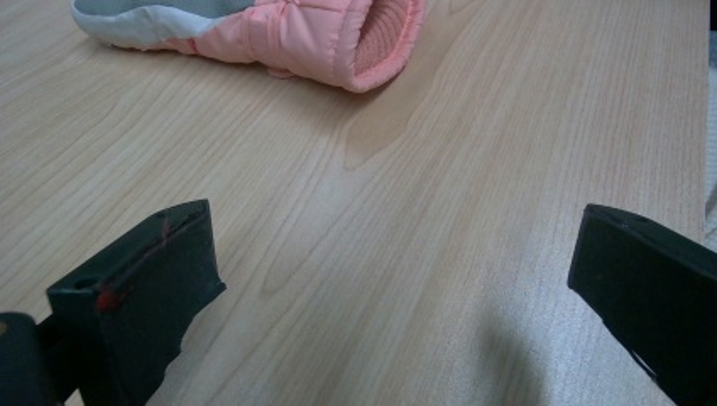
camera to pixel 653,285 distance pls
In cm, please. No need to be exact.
7 centimetres.
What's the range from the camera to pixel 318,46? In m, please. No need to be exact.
0.15 metres.
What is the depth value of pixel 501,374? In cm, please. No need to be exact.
11 centimetres.
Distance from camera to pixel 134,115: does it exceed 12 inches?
No.
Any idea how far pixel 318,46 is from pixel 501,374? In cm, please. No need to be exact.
14 centimetres.
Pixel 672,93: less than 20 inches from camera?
Yes.
